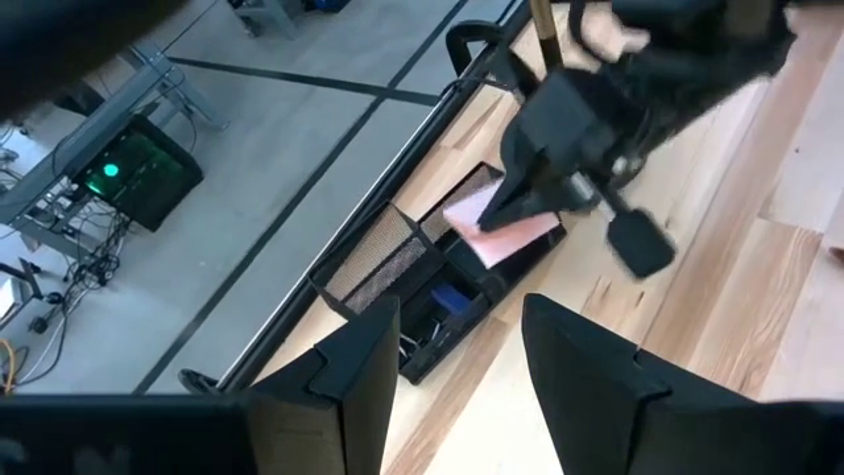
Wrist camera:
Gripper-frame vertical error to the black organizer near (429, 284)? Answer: 124 millimeters down
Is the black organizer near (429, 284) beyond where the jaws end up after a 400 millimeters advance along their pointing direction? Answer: no
